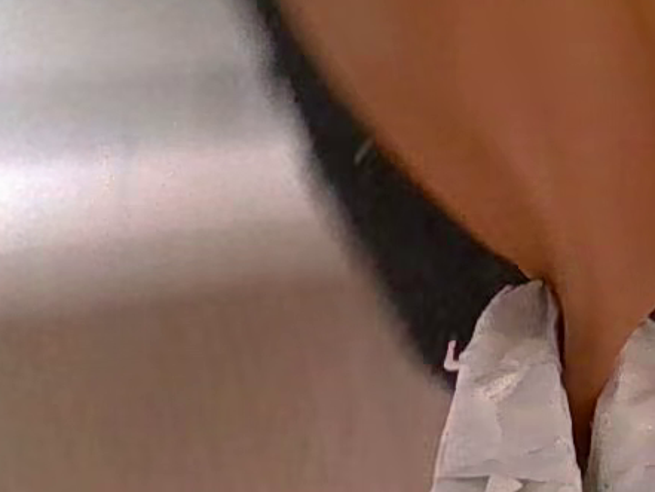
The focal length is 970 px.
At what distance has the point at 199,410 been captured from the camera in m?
0.312

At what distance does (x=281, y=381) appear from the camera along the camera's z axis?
0.317 meters

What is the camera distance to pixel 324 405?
12.58 inches

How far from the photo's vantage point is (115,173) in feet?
0.827

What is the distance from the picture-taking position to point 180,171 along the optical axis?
0.257 metres

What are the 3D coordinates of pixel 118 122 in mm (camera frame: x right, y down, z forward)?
(-49, -29, 251)

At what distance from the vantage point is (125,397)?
308 millimetres

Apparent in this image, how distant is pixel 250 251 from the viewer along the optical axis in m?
0.319

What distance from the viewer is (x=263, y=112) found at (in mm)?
263

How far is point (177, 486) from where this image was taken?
30.8 centimetres
